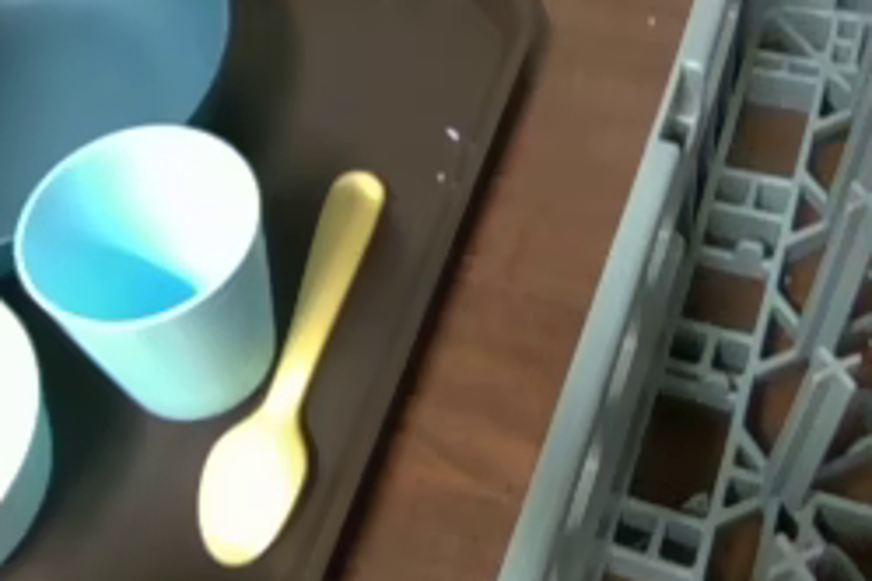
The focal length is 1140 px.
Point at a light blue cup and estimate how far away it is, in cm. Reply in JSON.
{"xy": [138, 229], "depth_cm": 38.9}
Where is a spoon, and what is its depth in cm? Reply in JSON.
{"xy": [253, 467], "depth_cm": 38.1}
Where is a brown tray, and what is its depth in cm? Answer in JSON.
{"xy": [386, 29], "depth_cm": 49.7}
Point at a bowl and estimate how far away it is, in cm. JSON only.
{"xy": [19, 36], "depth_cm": 52.8}
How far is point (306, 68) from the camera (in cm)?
49.3
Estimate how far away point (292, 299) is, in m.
0.424
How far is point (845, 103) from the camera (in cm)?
41.8
